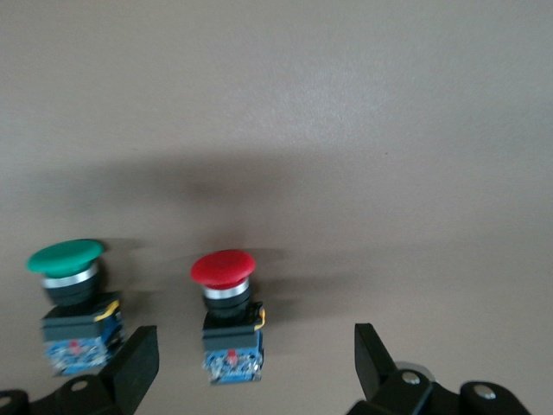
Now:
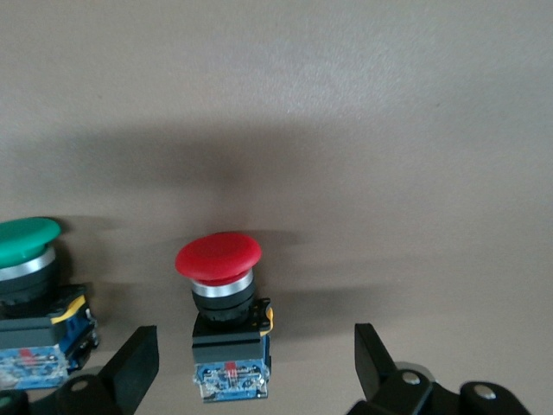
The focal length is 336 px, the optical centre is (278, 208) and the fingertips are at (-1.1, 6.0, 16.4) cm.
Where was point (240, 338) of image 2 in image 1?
[240, 331]
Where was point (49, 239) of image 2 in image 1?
[94, 257]
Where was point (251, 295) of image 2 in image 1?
[247, 297]
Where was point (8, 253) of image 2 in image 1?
[63, 267]
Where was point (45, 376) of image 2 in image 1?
[88, 363]
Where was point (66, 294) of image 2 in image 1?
[105, 299]
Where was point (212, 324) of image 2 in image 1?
[217, 320]
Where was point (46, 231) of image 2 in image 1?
[91, 250]
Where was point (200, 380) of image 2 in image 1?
[208, 366]
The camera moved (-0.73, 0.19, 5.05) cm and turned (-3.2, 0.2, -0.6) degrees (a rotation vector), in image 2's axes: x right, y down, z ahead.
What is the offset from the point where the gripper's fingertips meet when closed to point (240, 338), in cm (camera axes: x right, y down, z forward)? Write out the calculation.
In image 1: (240, 331)
Lens distortion: small
Corrected for the turn = (240, 331) rotated by (3.2, -0.2, 0.6) degrees = (238, 310)
Disparity in y = 310 - 338 = -28 px
Pixels from centre = 310 - 208 = 102 px
Depth = (focal length × move down - pixels from centre × move ahead) / disparity = (336 × 0.19 - 102 × 5.05) / (-28) = (63.84 - 515.1) / (-28) = -451.26 / (-28) = 16.1 cm
Right of the camera = (x - centre x) × depth / focal length = (240 - 278) × 16.1 / 336 = -1.8 cm
Down from the camera = (y - centre y) × depth / focal length = (338 - 208) × 16.1 / 336 = 6.2 cm
Offset = (right, down, depth) - fingertips = (-1.8, 6.2, 16.1) - (-1.1, 6.0, 16.4) = (-0.7, 0.2, -0.3) cm
Between the fingers? yes
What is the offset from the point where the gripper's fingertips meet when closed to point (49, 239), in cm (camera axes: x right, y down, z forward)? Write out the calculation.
In image 1: (94, 257)
Lens distortion: small
Corrected for the turn = (94, 257) rotated by (3.2, -0.2, 0.6) degrees = (93, 236)
Disparity in x = 93 - 49 = 44 px
Pixels from centre = 93 - 278 = -185 px
Depth = (focal length × move right - pixels from centre × move ahead) / disparity = (336 × (-0.73) - (-185) × 5.05) / 44 = (-245.28 - (-934.25)) / 44 = 688.97 / 44 = 15.7 cm
Right of the camera = (x - centre x) × depth / focal length = (49 - 278) × 15.7 / 336 = -10.7 cm
Down from the camera = (y - centre y) × depth / focal length = (239 - 208) × 15.7 / 336 = 1.4 cm
Offset = (right, down, depth) - fingertips = (-10.7, 1.4, 15.7) - (-1.1, 6.0, 16.4) = (-9.6, -4.6, -0.7) cm
Between the fingers? no
